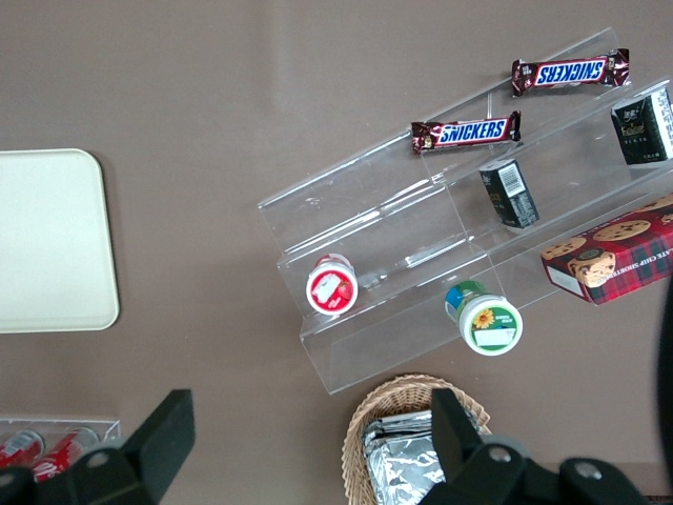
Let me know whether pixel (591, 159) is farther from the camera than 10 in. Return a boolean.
true
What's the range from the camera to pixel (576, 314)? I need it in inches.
23.4 in
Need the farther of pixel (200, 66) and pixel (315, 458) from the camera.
pixel (315, 458)
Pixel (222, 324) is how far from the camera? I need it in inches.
23.9 in
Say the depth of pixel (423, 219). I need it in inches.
22.8 in
